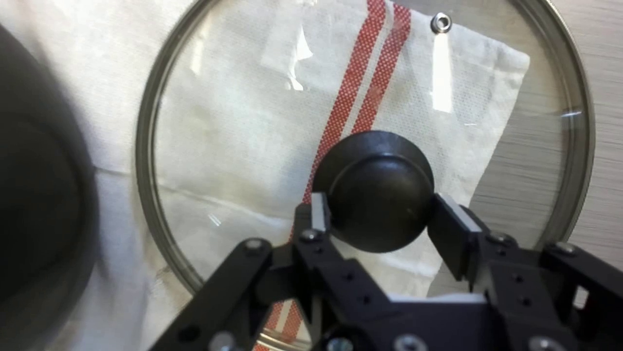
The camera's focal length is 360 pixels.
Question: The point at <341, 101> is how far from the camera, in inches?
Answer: 7.5 in

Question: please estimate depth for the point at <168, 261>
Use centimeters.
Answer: 20.8 cm

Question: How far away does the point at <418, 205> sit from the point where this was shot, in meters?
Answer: 0.158 m

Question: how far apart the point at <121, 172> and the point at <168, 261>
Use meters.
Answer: 0.057 m

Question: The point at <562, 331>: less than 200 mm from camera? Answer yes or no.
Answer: Yes

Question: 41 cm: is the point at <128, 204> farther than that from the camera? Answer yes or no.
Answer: No

